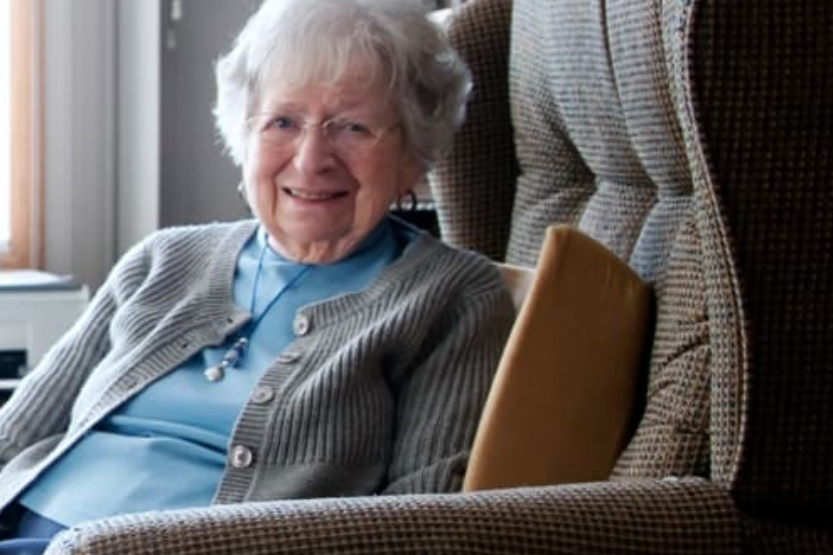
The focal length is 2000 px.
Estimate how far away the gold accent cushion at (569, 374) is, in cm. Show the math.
Edges: (567, 225), (483, 492)
True size ≈ 23.5 cm
Size in pixels = √((567 − 483)² + (492 − 225)²) = 280 px
Depth = focal length × true size ÷ size in pixels = 2000 × 23.5 ÷ 280 = 167.9 cm
